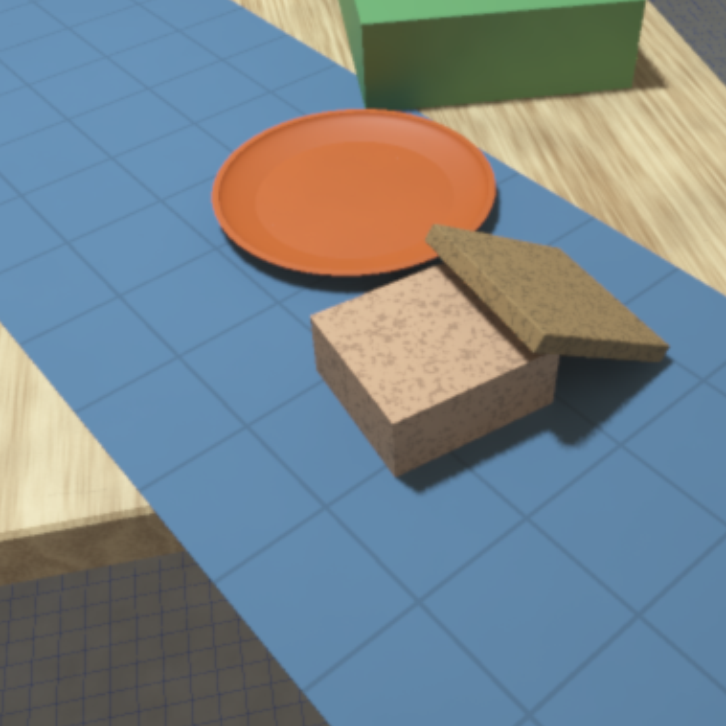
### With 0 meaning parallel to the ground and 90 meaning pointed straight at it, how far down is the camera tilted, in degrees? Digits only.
45

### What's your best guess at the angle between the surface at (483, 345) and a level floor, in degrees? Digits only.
0

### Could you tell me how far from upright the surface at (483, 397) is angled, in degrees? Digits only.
0

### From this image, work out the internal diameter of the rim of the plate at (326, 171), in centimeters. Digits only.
12.5

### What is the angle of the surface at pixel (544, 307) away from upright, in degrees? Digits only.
59

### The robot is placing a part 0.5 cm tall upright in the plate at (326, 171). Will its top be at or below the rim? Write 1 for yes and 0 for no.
1

